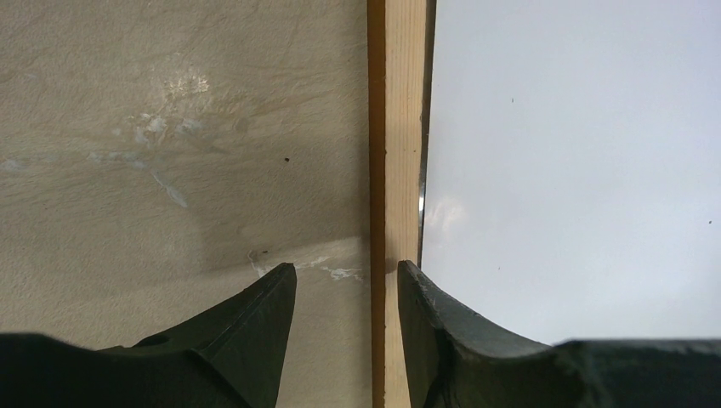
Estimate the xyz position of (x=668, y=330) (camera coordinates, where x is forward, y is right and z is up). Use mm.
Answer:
(270, 226, -92)

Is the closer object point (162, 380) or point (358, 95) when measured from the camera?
point (162, 380)

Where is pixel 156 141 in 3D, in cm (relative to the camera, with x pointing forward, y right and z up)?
(13.1, -7.6, 2.4)

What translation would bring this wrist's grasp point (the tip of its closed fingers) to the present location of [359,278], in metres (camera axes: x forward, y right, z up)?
(0.028, 0.004, -0.009)

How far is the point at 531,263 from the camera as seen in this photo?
205 millimetres

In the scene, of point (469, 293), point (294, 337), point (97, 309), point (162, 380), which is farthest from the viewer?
point (469, 293)

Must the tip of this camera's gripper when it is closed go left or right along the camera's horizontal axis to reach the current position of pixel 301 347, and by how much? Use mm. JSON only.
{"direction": "left", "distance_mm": 24}

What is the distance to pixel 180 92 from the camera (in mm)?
127

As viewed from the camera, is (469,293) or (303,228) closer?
(303,228)

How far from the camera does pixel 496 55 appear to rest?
156 millimetres

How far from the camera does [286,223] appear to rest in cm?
15.6

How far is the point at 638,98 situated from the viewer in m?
0.187

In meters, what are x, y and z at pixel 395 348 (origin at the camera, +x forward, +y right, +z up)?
(0.173, 0.014, -0.067)

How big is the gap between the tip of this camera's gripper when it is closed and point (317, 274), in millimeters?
26

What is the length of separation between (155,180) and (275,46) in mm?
67

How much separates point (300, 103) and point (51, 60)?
0.259 ft

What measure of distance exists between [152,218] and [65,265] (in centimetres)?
3.6

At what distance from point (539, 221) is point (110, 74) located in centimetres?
20.0

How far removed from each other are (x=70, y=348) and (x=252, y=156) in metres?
0.111

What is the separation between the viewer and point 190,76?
0.127 m

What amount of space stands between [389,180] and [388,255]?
0.033 metres

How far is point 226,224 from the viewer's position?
148 millimetres

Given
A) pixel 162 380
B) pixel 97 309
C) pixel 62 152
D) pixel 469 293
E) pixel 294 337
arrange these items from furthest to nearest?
pixel 469 293 → pixel 294 337 → pixel 97 309 → pixel 62 152 → pixel 162 380

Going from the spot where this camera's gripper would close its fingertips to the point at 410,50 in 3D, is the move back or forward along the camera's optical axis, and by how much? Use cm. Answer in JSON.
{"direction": "back", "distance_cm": 2.2}

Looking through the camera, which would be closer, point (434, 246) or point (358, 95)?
point (358, 95)

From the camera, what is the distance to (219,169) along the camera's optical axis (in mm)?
140

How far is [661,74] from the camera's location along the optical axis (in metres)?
0.186
